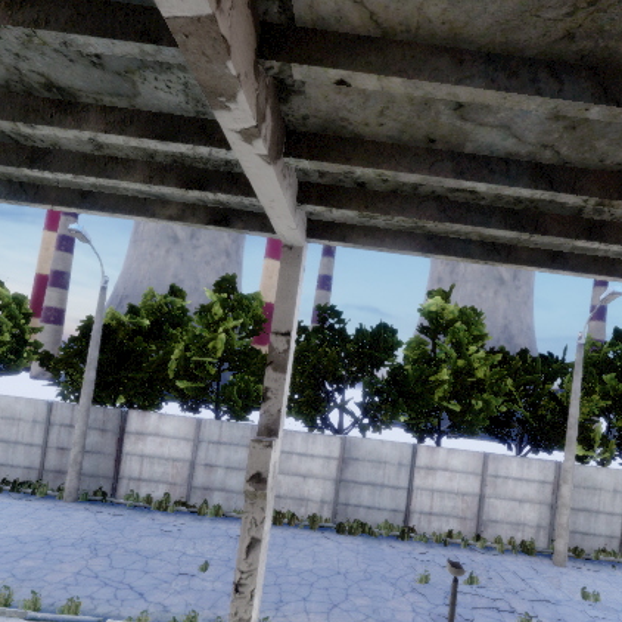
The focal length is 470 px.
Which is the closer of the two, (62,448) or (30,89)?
(30,89)

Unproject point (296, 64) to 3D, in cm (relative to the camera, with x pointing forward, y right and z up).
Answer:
(372, -6, 177)

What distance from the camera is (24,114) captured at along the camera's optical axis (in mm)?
5327

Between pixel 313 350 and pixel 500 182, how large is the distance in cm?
1571

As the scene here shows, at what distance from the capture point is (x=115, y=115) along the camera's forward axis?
5231 mm

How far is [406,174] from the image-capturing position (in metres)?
4.85

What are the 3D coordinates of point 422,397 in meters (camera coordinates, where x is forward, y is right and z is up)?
(20.51, 5.12, -3.95)

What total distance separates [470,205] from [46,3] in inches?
169

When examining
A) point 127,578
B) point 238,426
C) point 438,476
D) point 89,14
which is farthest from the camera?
point 238,426

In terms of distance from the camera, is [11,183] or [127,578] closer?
[11,183]

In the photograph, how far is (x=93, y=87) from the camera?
5.02m

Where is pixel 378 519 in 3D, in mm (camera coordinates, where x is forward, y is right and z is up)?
(18511, 2844, -8698)

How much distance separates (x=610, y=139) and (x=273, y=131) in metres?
3.05

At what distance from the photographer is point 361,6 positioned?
348 centimetres

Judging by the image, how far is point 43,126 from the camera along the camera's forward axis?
529cm

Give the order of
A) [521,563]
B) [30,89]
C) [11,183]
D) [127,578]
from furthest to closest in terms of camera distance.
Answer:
[521,563] > [127,578] > [11,183] > [30,89]

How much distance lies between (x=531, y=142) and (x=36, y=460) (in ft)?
72.7

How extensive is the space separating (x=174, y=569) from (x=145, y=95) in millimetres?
12752

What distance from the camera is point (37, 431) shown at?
20582mm

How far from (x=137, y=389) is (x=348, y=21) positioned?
21.6 meters

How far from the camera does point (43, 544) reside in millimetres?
14497

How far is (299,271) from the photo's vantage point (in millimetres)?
6869

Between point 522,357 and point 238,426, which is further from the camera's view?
point 522,357
